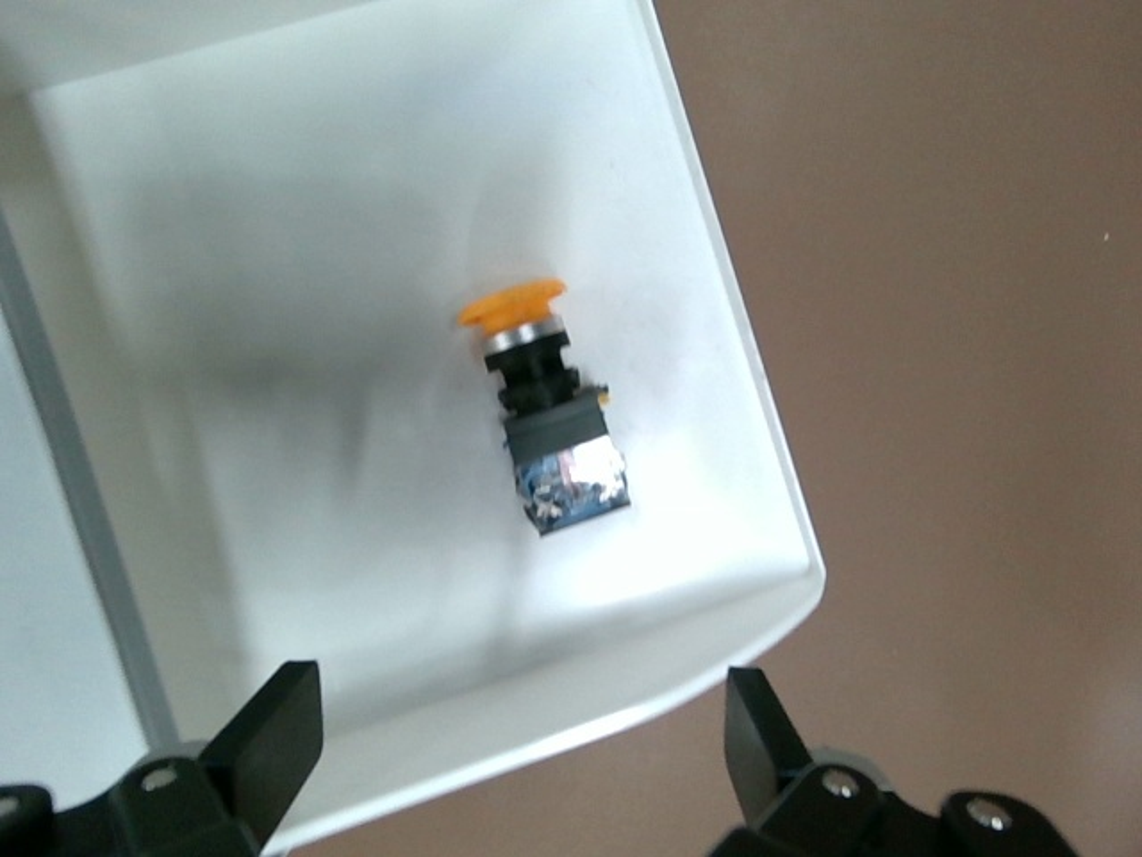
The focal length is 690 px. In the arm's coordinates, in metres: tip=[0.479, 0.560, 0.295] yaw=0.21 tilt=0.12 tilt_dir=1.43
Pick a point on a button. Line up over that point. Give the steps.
Button: pixel (545, 415)
Going straight down, the gripper lands at: (534, 591)
Offset right in the image: about 0.006 m
Offset up in the image: about 0.064 m
Image right, in the arm's axes = (cos(yaw), sin(yaw)) = (cos(0.21), sin(0.21)) = (0.978, 0.208)
Image up, in the arm's axes = (-sin(yaw), cos(yaw)) = (-0.208, 0.978)
Move = offset right * image right + offset up * image up = 0.006 * (0.978, 0.208) + 0.064 * (-0.208, 0.978) = (-0.007, 0.064) m
New position = tip + move = (0.479, 0.560) + (-0.007, 0.064) = (0.472, 0.624) m
Distance to move = sqrt((-0.007)^2 + 0.064^2) = 0.064 m
Lined up to begin with (within 0.02 m)? 0.064 >= 0.02, so no
